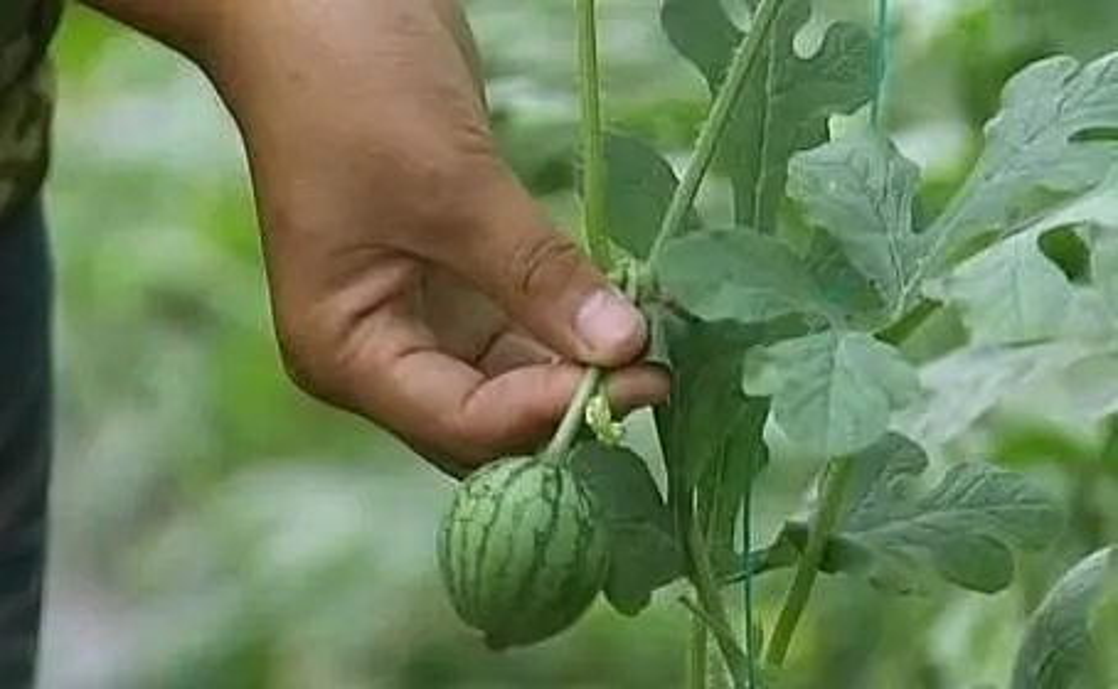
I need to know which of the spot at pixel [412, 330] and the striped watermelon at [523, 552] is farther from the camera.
spot at pixel [412, 330]
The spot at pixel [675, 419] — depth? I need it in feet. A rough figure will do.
5
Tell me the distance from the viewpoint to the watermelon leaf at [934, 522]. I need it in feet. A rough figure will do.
5
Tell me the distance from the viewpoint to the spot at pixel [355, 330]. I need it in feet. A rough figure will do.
6
